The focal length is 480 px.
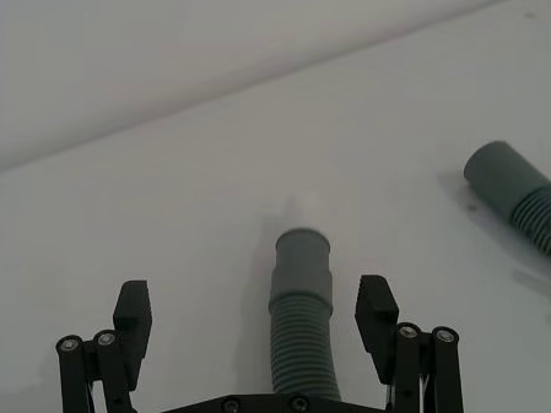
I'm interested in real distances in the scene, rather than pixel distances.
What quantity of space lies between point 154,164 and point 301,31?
181 mm

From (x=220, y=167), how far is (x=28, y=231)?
0.126 m

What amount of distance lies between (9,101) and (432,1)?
0.375 m

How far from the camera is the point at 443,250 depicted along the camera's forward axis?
0.264 meters

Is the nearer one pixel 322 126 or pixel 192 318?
pixel 192 318

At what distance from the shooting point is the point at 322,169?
317mm

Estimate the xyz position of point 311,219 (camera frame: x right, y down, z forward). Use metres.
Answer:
(0.020, 0.008, 0.282)

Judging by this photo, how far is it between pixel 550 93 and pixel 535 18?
12.8 cm

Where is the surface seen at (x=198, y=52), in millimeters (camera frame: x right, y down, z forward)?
(-59, -117, 370)

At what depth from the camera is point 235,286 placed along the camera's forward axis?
25.0 cm

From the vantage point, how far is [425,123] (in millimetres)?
356

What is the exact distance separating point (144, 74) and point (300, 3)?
0.138 meters

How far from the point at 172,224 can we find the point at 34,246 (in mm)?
82

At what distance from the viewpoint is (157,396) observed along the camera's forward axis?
0.207 metres

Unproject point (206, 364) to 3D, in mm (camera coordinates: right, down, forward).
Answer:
(-32, 73, 217)

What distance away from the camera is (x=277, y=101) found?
1.255 ft

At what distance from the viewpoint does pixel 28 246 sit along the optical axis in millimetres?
273

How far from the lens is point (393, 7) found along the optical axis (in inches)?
17.80

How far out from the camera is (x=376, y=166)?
1.053ft

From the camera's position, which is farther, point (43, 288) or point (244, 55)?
point (244, 55)
